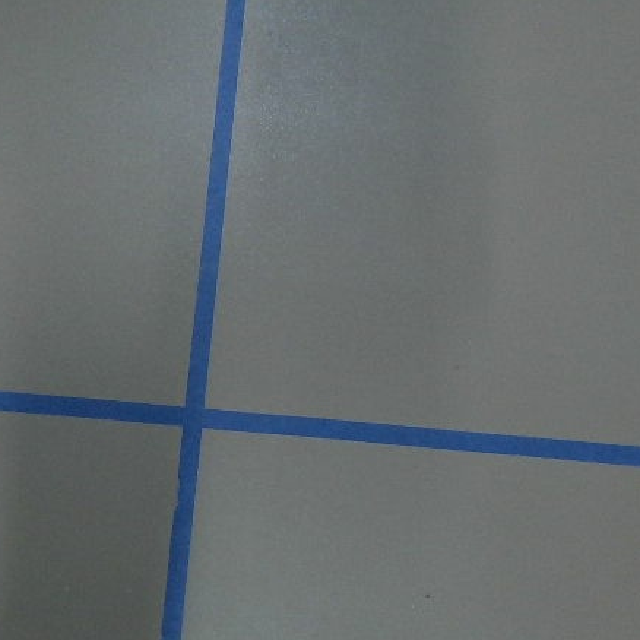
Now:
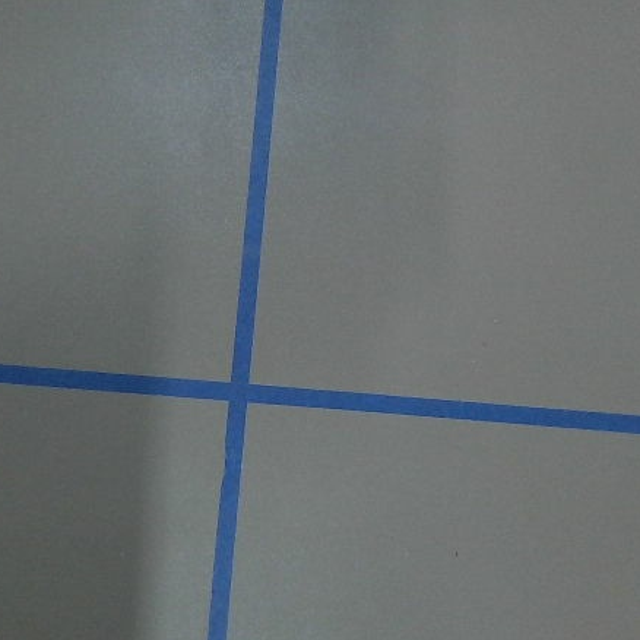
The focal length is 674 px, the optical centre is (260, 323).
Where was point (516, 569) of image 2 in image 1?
[494, 613]
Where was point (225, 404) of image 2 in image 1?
[179, 429]
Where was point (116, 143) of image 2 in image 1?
[69, 157]
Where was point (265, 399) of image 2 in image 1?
[221, 425]
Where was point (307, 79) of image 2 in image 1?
[269, 89]
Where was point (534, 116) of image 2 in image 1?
[510, 124]
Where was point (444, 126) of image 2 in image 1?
[414, 136]
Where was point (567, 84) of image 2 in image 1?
[547, 90]
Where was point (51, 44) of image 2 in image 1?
[6, 57]
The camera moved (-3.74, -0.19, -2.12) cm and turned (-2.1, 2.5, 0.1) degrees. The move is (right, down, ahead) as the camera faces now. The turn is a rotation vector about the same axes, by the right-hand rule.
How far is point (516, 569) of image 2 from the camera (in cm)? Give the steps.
Match in image 1: (494, 613)
Lens distortion: small
Corrected for the turn = (494, 613) rotated by (2.1, -2.5, -0.1) degrees = (459, 580)
Shift in x = 459 - 516 = -57 px
Pixels from centre = 459 - 260 = 199 px
Depth = (focal length * move right - pixels from centre * move ahead) / shift = (674 * (-3.74) - 199 * (-2.12)) / (-57) = (-2520.76 - (-421.88)) / (-57) = -2098.88 / (-57) = 36.8 cm
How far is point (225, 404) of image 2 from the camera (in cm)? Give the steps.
Match in image 1: (179, 429)
Lens distortion: small
Corrected for the turn = (179, 429) rotated by (2.1, -2.5, -0.1) degrees = (150, 405)
Shift in x = 150 - 225 = -75 px
Pixels from centre = 150 - 260 = -110 px
Depth = (focal length * move right - pixels from centre * move ahead) / shift = (674 * (-3.74) - (-110) * (-2.12)) / (-75) = (-2520.76 - 233.2) / (-75) = -2753.96 / (-75) = 36.7 cm
